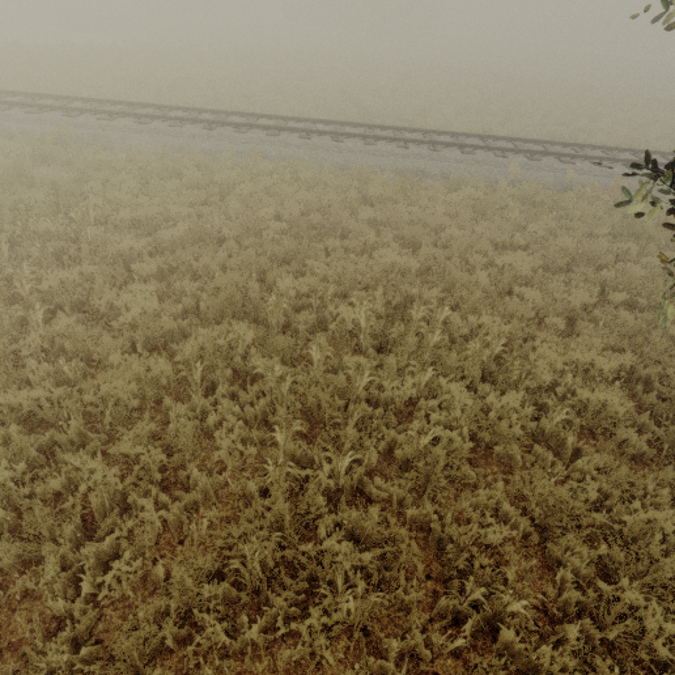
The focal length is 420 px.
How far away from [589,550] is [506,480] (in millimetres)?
999

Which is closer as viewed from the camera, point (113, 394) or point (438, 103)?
point (113, 394)

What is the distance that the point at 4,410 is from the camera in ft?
15.5

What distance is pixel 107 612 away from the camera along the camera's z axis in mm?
3742

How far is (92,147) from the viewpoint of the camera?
12.1 meters

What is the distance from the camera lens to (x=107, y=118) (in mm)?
13478

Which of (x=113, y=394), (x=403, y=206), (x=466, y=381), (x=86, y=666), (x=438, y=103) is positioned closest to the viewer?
(x=86, y=666)

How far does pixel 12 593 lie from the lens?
377cm

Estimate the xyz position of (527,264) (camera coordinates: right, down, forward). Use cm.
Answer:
(373, -144, 832)

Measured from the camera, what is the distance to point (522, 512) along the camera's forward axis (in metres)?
4.90

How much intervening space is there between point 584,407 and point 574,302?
219 centimetres

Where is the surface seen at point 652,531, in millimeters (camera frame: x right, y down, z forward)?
(3208, 1977, 4466)

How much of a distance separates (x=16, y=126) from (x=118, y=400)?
13.1 metres

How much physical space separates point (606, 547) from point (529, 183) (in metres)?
10.4

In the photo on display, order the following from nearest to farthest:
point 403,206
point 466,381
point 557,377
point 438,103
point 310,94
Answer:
point 466,381 < point 557,377 < point 403,206 < point 310,94 < point 438,103

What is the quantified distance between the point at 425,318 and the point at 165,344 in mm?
4170

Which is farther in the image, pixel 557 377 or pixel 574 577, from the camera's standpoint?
pixel 557 377

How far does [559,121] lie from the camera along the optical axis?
20391 millimetres

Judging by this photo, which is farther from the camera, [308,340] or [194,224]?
[194,224]

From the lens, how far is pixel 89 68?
69.4ft

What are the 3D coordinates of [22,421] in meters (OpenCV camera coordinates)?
(-3.95, 1.05, 5.15)

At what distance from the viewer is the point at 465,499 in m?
4.88
